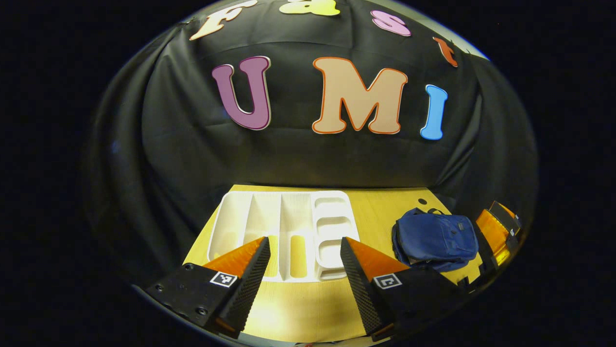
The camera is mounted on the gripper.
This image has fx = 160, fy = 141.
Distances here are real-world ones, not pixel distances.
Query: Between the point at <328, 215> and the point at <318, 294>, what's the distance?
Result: 25.5cm
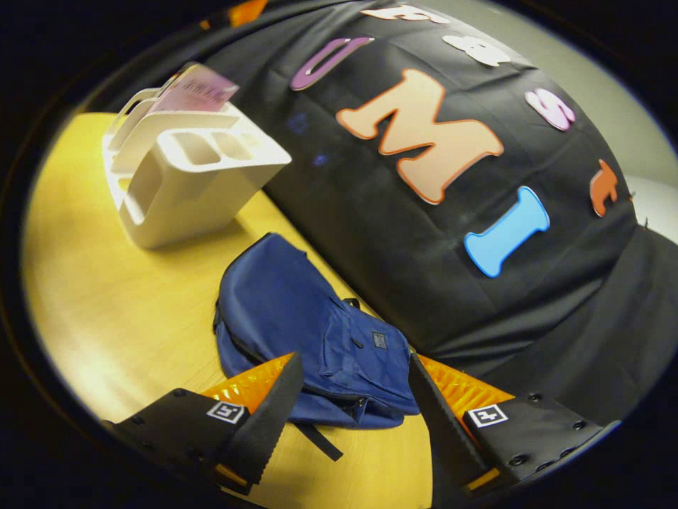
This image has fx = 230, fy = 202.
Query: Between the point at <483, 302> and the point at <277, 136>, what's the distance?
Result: 85.4cm
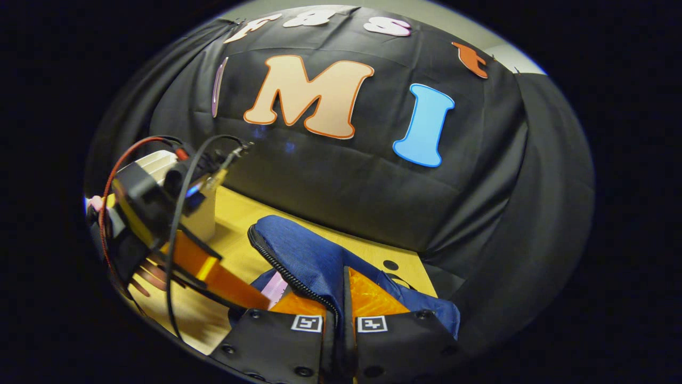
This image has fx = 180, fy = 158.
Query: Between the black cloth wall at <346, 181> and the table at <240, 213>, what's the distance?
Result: 37.4cm
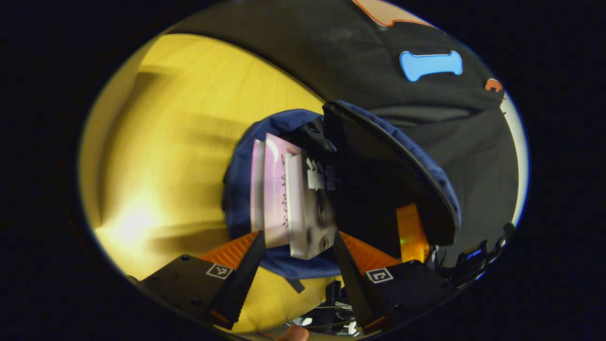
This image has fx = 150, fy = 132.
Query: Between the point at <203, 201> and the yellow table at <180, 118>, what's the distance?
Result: 14.2cm
